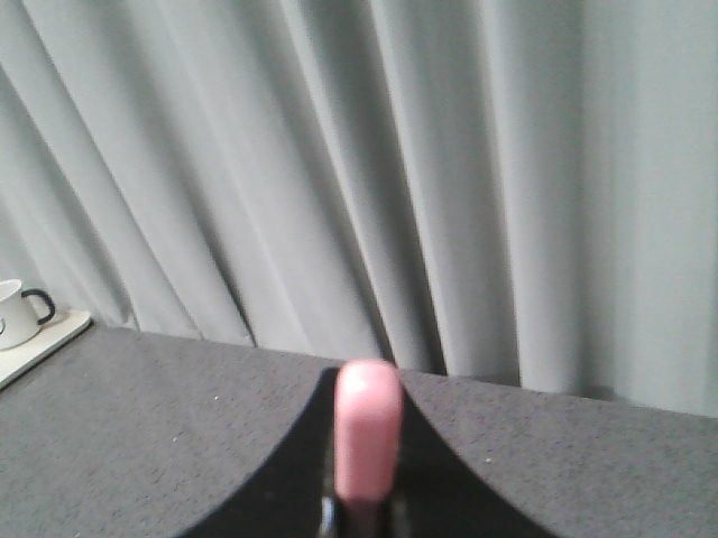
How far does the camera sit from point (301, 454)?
About 7.8 cm
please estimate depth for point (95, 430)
About 68.1 cm
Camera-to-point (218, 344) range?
About 79.2 cm
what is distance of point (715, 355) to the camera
About 47.3 cm
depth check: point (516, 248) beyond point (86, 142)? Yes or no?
No
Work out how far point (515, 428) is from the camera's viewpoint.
About 53.5 cm
